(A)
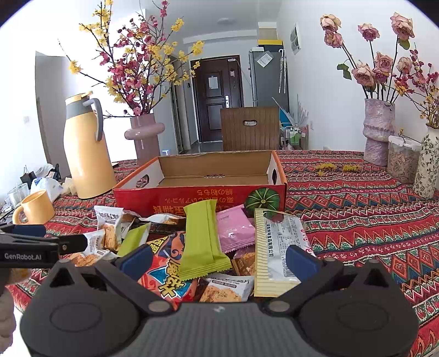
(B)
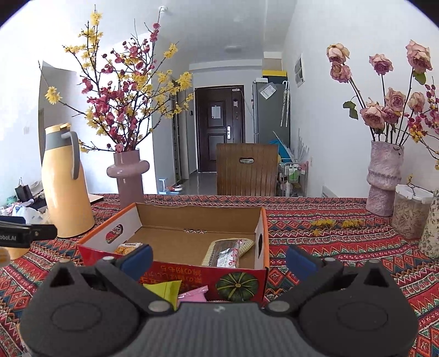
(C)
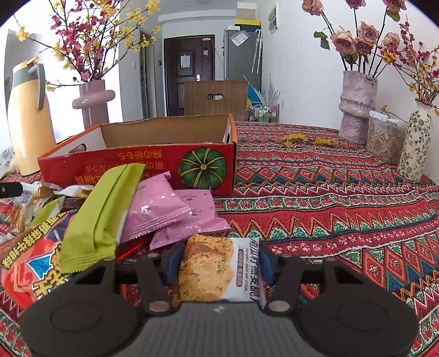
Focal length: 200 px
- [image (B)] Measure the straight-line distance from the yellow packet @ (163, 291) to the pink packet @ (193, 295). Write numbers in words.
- four centimetres
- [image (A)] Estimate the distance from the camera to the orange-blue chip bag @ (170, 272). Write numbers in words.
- twenty-one centimetres
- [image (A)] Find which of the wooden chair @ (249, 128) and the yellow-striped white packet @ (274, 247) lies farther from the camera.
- the wooden chair
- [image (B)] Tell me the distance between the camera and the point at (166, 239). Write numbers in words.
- forty-six centimetres
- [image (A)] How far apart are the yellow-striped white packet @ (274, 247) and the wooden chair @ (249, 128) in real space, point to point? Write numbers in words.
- one hundred sixteen centimetres
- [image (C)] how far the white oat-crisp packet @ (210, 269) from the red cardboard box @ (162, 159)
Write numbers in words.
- seventeen centimetres
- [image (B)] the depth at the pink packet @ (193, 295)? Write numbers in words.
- twenty-four centimetres
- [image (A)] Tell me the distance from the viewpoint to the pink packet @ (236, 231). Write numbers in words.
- twenty-six centimetres
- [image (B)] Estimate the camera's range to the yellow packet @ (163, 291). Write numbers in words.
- twenty-two centimetres
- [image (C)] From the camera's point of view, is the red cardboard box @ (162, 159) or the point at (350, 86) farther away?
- the point at (350, 86)
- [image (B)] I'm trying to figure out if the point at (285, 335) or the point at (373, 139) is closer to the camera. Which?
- the point at (285, 335)
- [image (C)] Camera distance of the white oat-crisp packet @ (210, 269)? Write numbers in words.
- ten centimetres
